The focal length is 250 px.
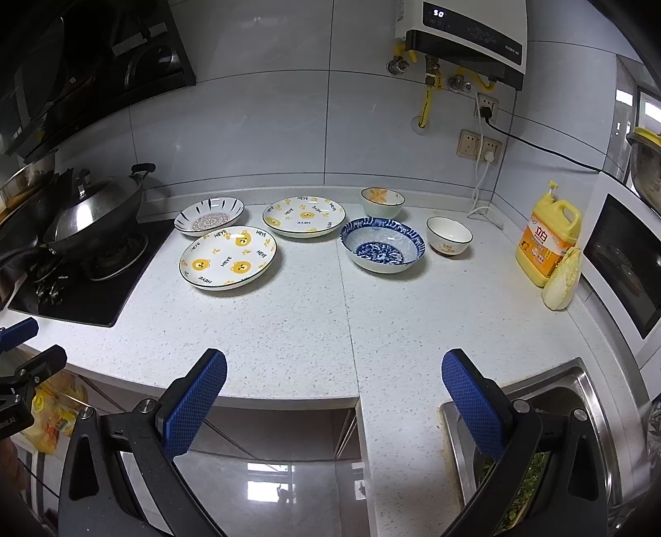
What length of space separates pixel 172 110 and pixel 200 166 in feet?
0.64

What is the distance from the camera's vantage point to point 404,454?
0.23m

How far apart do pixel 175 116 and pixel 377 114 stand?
1.792 ft

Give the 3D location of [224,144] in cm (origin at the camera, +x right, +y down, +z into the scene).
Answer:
(-28.4, -35.9, 56.8)

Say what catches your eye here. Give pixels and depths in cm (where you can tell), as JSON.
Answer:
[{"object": "table", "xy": [289, 331], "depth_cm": 36.3}, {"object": "wok", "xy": [95, 215]}]

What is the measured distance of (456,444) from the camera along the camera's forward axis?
8.91 inches

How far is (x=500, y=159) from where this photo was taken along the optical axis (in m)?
0.62

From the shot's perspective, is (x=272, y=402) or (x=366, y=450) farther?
(x=272, y=402)

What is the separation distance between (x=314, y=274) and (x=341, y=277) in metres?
0.05

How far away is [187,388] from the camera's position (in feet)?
0.25

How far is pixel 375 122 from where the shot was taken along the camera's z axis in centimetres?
56.9

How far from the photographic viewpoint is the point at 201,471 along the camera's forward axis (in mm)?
711

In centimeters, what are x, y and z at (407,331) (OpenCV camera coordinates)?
(11.8, 8.2, 37.1)

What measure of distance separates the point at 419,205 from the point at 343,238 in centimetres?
37.6

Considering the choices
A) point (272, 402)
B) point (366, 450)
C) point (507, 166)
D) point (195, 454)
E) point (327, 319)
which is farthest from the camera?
point (195, 454)

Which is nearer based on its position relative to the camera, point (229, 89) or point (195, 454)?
point (229, 89)

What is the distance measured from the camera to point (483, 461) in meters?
0.20

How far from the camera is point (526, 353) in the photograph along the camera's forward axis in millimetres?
330
